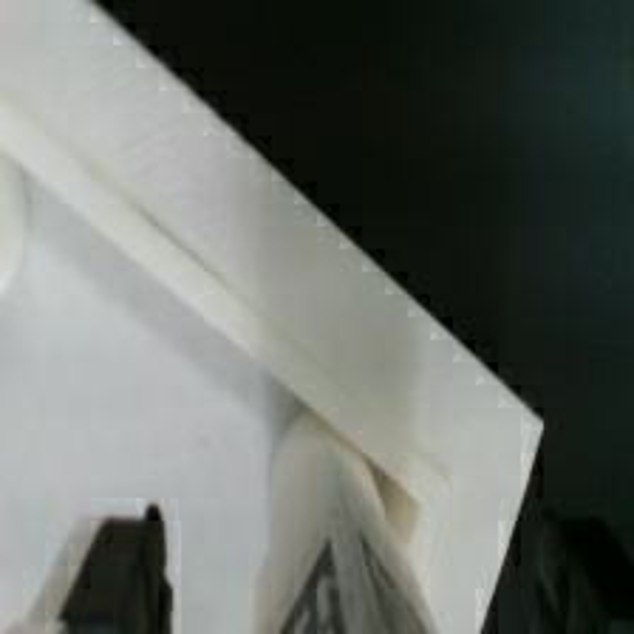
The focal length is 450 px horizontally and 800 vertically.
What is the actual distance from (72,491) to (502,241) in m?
0.144

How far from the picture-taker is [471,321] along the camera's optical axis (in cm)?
15.0

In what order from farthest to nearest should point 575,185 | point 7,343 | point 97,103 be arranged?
point 575,185
point 7,343
point 97,103

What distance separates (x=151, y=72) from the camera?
0.105m

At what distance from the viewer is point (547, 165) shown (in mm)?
148

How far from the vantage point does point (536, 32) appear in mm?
144

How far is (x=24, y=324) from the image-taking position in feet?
0.428

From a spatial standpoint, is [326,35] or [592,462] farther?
[592,462]

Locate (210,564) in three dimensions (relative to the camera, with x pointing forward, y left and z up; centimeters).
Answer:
(14.5, 3.6, -4.6)

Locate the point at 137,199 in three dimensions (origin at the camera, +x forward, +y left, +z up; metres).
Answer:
(0.107, 0.044, 0.015)

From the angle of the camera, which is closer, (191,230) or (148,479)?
(191,230)

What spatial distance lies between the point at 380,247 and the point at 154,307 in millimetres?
71

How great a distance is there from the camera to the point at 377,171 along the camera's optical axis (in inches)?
5.57

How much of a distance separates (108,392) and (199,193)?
5.3 cm

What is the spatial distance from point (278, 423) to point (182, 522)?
1.38 inches

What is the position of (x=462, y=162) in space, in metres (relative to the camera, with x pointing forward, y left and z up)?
(0.145, -0.046, 0.027)

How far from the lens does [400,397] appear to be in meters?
0.121

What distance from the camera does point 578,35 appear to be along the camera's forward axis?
0.478ft

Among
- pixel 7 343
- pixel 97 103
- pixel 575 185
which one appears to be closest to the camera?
pixel 97 103

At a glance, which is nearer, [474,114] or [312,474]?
[312,474]

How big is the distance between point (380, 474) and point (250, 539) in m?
0.046

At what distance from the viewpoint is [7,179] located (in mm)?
123

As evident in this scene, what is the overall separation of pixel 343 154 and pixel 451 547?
73 millimetres
